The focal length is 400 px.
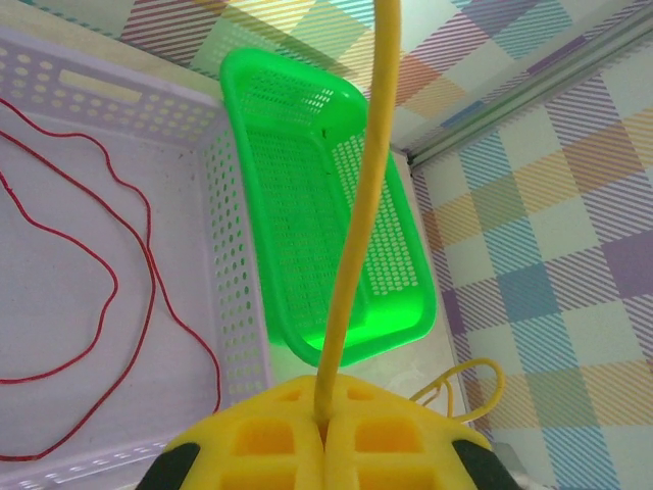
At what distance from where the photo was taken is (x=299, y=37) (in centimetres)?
52.9

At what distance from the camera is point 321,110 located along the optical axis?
597 millimetres

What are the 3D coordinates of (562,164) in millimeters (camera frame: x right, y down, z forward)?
(409, -138, 672)

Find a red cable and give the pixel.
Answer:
[112, 296]

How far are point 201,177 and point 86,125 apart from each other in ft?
0.411

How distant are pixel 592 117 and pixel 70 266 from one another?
758 mm

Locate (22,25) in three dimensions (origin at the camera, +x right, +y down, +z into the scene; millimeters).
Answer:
(-300, -223, 401)

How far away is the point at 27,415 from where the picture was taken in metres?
0.299

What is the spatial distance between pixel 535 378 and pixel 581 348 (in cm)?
9.1

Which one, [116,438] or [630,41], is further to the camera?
[630,41]

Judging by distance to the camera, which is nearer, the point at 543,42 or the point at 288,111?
the point at 288,111

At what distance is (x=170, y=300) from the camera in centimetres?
40.0

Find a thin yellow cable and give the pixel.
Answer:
(352, 245)

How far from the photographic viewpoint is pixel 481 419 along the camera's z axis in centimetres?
73.6

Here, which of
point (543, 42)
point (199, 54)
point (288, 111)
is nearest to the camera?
point (199, 54)

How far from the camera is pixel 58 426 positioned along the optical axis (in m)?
0.310

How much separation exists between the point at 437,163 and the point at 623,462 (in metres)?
0.595

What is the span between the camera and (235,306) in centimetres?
39.8

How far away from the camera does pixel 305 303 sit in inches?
20.10
